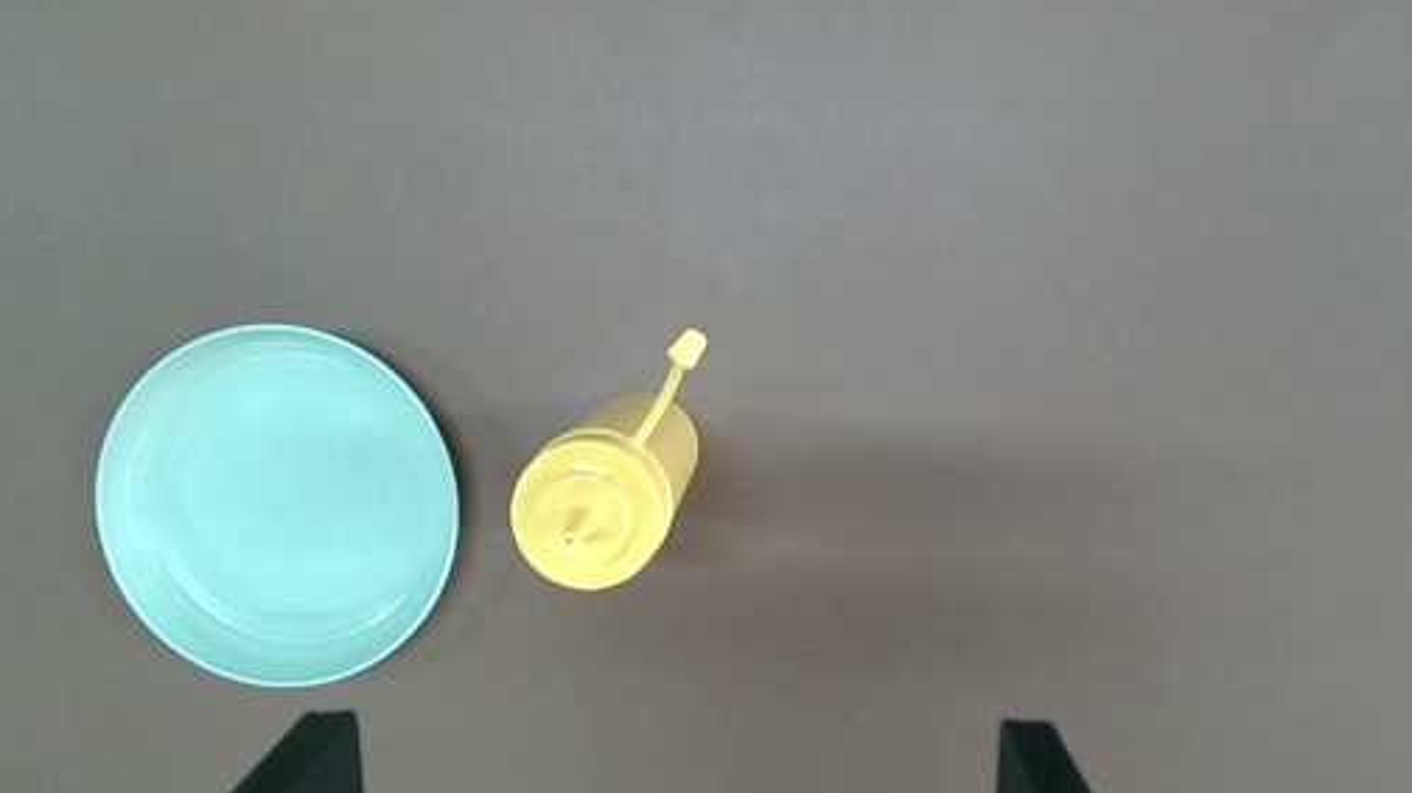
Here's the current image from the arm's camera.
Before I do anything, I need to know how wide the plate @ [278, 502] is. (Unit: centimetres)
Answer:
The plate @ [278, 502] has a width of 19.5 centimetres.
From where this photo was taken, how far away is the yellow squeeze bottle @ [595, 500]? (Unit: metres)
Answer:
The distance between the lens and the yellow squeeze bottle @ [595, 500] is 0.425 metres.
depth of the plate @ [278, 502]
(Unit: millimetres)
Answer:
The distance from the camera to the plate @ [278, 502] is 597 millimetres.
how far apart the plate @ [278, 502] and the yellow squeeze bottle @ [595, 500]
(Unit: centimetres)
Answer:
The direct distance between the plate @ [278, 502] and the yellow squeeze bottle @ [595, 500] works out to 26.6 centimetres.
